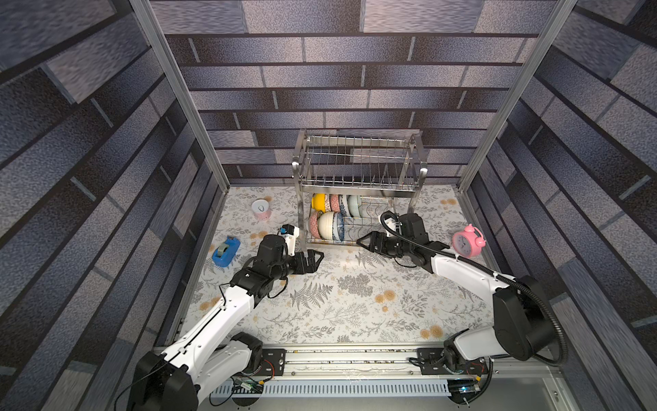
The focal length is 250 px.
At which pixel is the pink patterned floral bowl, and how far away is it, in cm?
(313, 219), 94.3 cm
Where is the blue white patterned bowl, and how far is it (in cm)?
(346, 203), 99.9 cm
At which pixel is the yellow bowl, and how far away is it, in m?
(318, 200), 1.024 m
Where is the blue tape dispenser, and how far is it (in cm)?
(227, 251), 96.1 cm
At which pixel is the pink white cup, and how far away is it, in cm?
(260, 207), 107.7 cm
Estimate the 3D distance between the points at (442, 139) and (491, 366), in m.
0.84
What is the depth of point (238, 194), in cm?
120.1
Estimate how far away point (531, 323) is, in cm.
45.0
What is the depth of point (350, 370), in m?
0.74
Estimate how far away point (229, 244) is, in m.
0.98
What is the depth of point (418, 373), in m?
0.75
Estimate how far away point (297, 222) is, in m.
0.89
